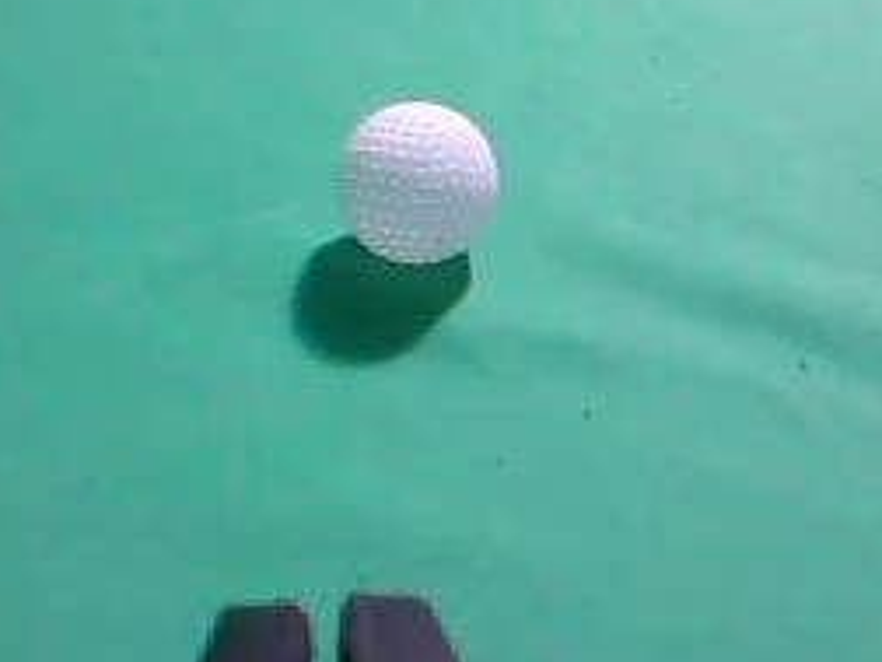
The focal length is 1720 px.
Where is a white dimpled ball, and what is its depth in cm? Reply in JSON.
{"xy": [421, 180], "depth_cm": 41.0}
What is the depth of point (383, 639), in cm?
11.0
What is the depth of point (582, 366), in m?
0.407
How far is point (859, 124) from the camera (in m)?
0.473
